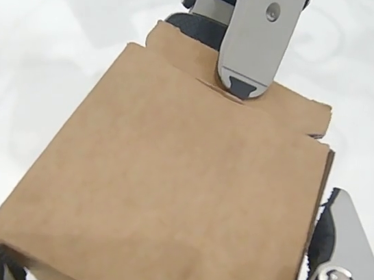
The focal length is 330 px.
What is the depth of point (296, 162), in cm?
10.7
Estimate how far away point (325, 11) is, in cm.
28.2
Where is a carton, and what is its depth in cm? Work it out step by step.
Location: (170, 200)
Opposite edges: (61, 128), (301, 256)
Size in pixels = sqrt((301 - 61)^2 + (256 - 128)^2) = 272 px
Real size ≈ 8.1 cm
Distance from the camera = focal length * real size / size in pixels = 330 * 8.1 / 272 = 9.8 cm
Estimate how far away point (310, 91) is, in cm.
23.7
